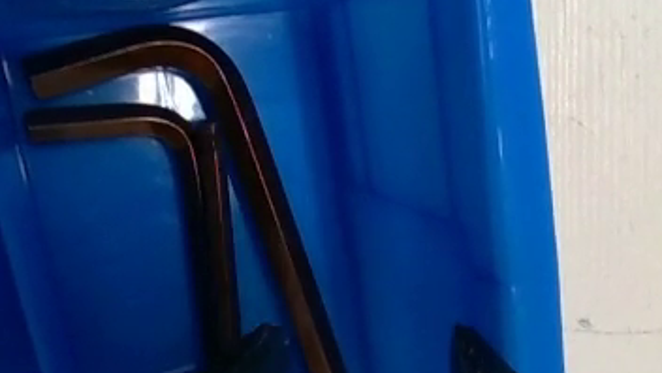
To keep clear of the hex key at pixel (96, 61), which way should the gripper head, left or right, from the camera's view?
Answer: right
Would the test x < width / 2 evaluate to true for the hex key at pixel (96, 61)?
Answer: yes
